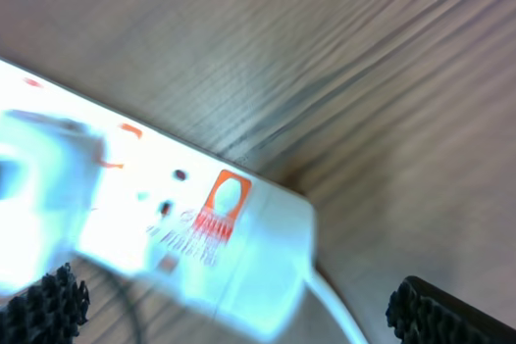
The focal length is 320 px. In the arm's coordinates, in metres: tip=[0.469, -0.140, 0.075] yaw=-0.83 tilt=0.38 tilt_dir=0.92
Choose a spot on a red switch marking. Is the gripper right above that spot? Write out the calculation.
Red switch marking: pixel (224, 204)
Going straight down, the gripper lands at: (254, 241)
Offset right in the picture ≈ -0.015 m
Offset up in the picture ≈ 0.018 m
Picture right, in the arm's axes = (cos(yaw), sin(yaw)) = (cos(-0.83), sin(-0.83)) = (0.675, -0.738)
Picture up, in the arm's axes = (-sin(yaw), cos(yaw)) = (0.738, 0.675)
Move = offset right · picture right + offset up · picture up = -0.015 · (0.675, -0.738) + 0.018 · (0.738, 0.675) = (0.003, 0.023) m
New position = tip + move = (0.469, -0.140) + (0.003, 0.023) = (0.472, -0.117) m
Length of the move = √(0.003² + 0.023²) = 0.023 m
Lined up (within 0.02 m)? 0.023 ≥ 0.02, so no
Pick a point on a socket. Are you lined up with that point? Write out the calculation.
Socket: pixel (146, 212)
Going straight down, the gripper lands at: (254, 241)
Offset right in the picture ≈ -0.053 m
Offset up in the picture ≈ 0.013 m
Picture right, in the arm's axes = (cos(yaw), sin(yaw)) = (cos(-0.83), sin(-0.83)) = (0.675, -0.738)
Picture up, in the arm's axes = (-sin(yaw), cos(yaw)) = (0.738, 0.675)
Move = offset right · picture right + offset up · picture up = -0.053 · (0.675, -0.738) + 0.013 · (0.738, 0.675) = (-0.026, 0.048) m
New position = tip + move = (0.469, -0.140) + (-0.026, 0.048) = (0.443, -0.092) m
Length of the move = √((-0.026)² + 0.048²) = 0.055 m
Lined up (within 0.02 m)? 0.055 ≥ 0.02, so no
